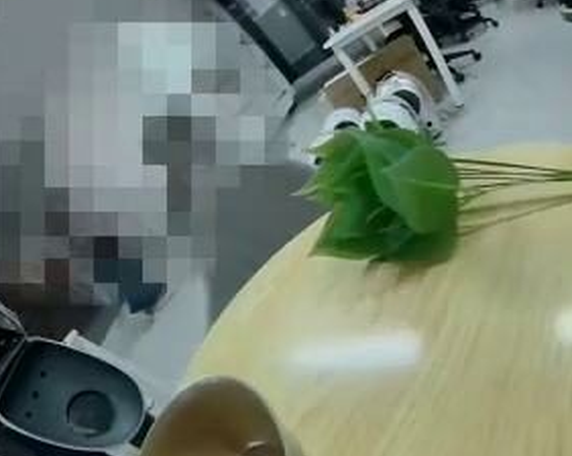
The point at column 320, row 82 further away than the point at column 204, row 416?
yes
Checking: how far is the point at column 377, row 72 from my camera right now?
6.7 ft
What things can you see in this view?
A light wood table, green leaves on thin stems, a beige cup-like object, a dark open container, white rounded objects, a white desk, a cardboard-coloured panel and office chair bases.
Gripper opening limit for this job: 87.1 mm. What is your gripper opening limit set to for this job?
87.1 mm
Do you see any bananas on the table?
No, there are none.
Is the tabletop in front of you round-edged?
Yes, its edge is curved.
